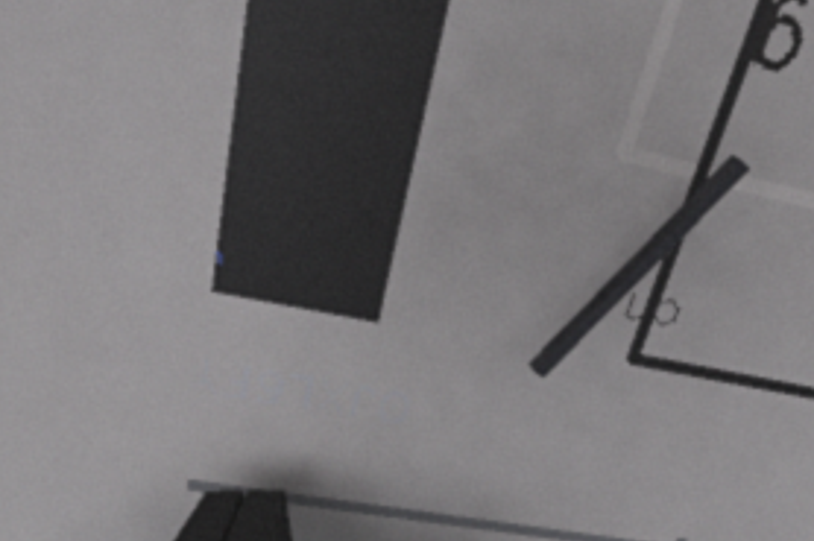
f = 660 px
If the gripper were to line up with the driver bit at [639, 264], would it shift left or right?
right
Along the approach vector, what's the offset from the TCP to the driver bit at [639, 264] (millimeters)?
20
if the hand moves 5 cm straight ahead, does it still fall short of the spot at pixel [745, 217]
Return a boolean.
False
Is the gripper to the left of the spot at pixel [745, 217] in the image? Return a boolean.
True
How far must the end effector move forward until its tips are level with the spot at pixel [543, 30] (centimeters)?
2.3
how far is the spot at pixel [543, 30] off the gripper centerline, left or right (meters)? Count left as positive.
-0.052
